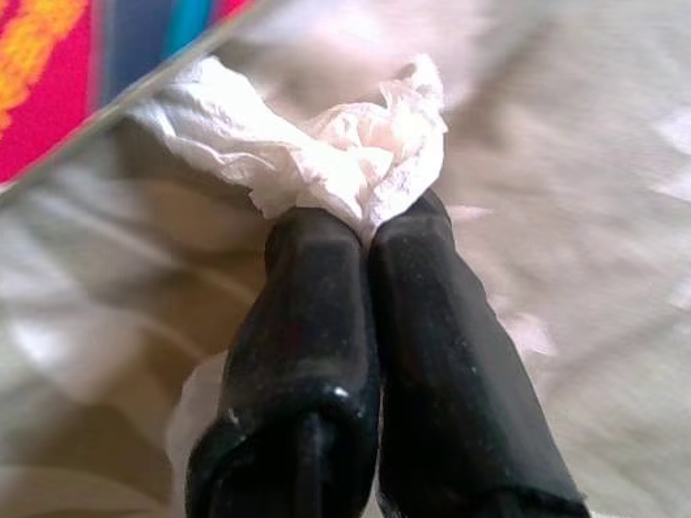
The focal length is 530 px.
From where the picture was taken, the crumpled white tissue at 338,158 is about 9 centimetres away.
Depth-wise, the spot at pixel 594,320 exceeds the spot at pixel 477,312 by 3 centimetres.
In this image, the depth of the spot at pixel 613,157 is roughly 10 centimetres.
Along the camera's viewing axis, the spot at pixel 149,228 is 10 centimetres out.
